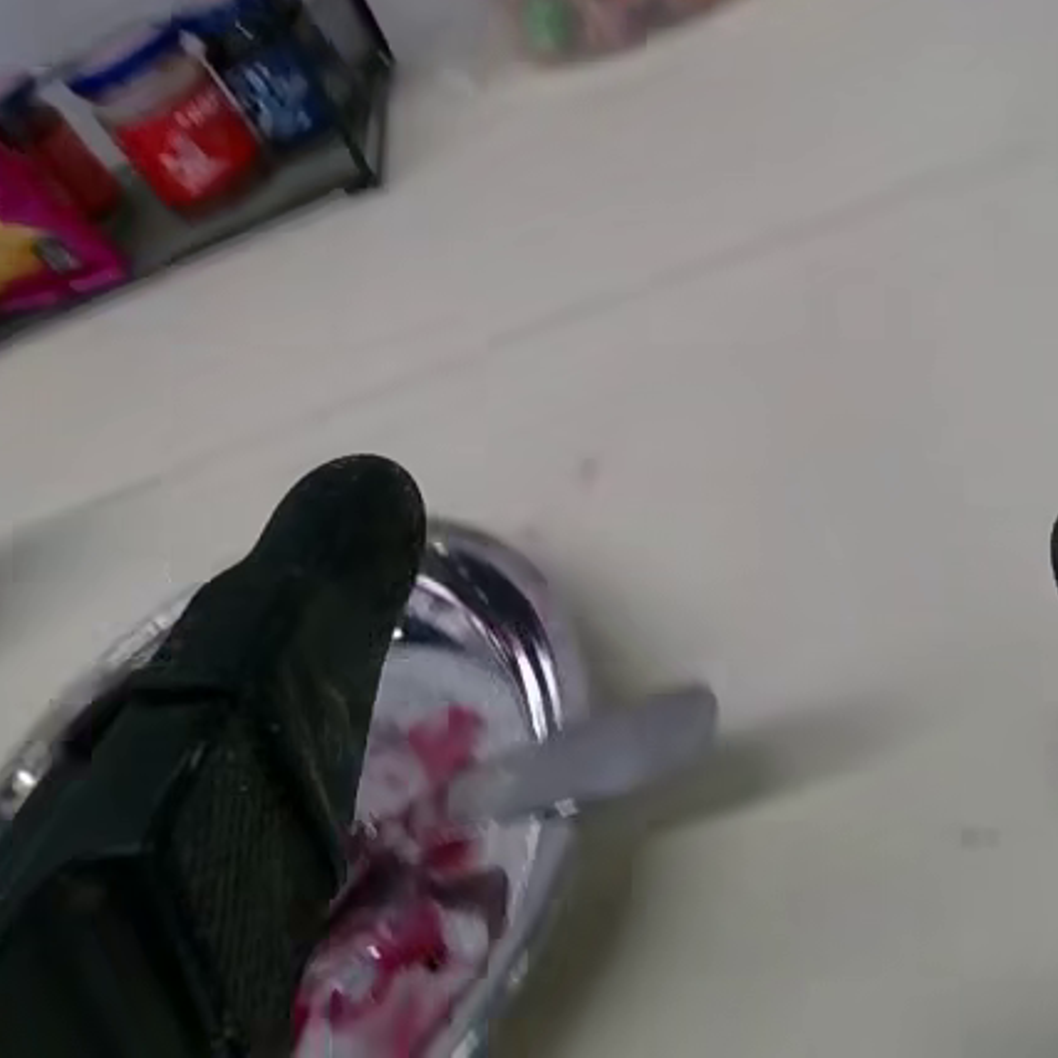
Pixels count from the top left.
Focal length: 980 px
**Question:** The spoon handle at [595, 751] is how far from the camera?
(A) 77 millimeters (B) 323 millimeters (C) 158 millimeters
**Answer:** (C)

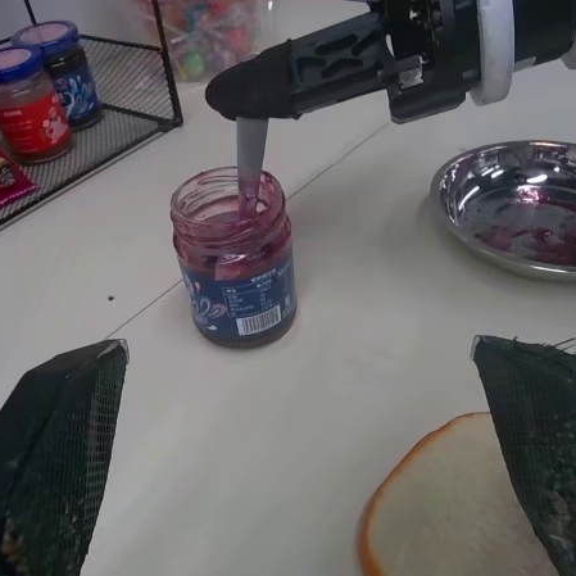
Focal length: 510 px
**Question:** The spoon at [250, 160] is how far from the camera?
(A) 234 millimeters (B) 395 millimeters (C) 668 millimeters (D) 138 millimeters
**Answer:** (A)

